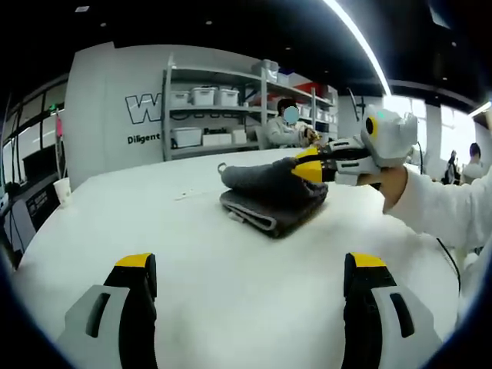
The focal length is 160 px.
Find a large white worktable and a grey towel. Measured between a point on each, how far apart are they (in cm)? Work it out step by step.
Large white worktable: at (248, 300), depth: about 13.0 cm
Grey towel: at (270, 197), depth: about 28.3 cm
Difference in the image plane: about 9.7 cm
Depth difference = 28.3 - 13.0 = 15.3 cm
Distance = sqrt(difference in the image plane^2 + depth difference^2) = sqrt(9.7^2 + 15.3^2) = 18.1 cm
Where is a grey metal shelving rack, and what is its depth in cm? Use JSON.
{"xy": [174, 74], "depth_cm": 174.4}
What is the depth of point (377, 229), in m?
0.22
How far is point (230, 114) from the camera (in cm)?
280.1
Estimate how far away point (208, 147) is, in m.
2.20
